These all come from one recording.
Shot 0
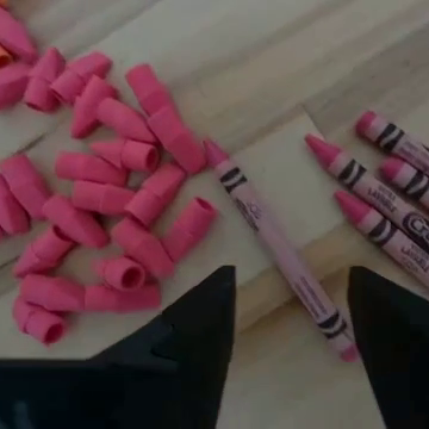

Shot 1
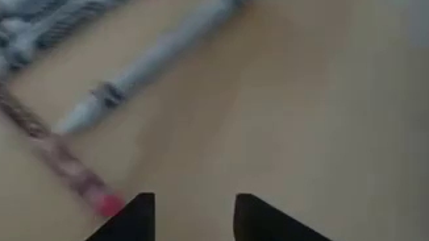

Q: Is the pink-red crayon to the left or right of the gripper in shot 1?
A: left
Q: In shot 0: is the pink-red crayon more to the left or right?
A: right
